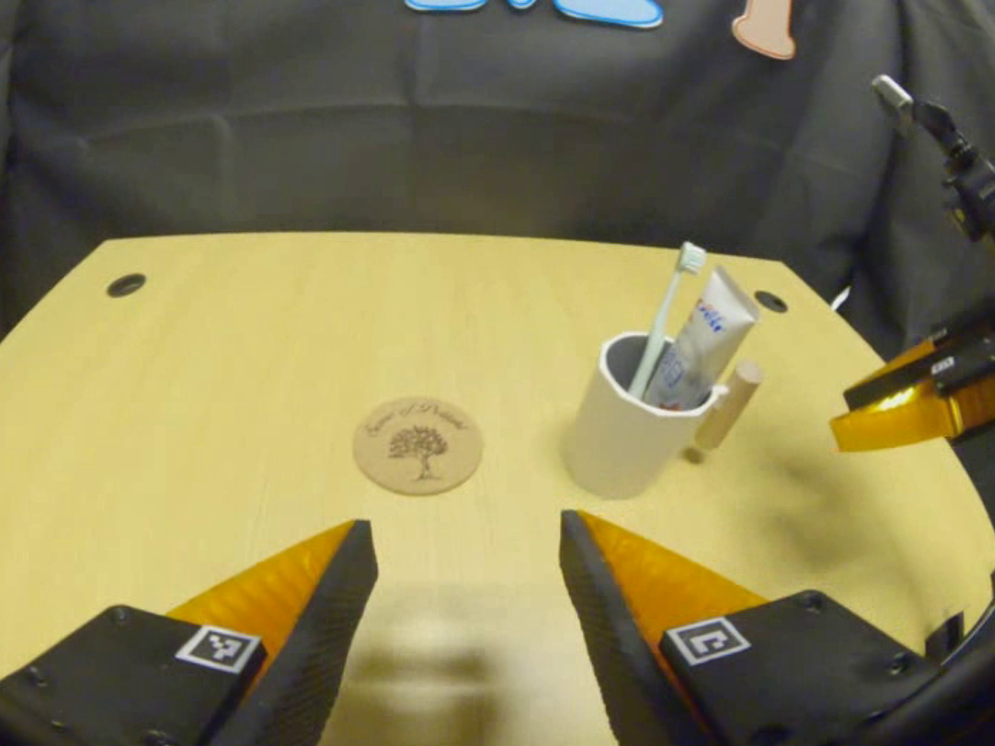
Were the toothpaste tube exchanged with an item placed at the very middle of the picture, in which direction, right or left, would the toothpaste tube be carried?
left
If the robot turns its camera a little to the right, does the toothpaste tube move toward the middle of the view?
yes
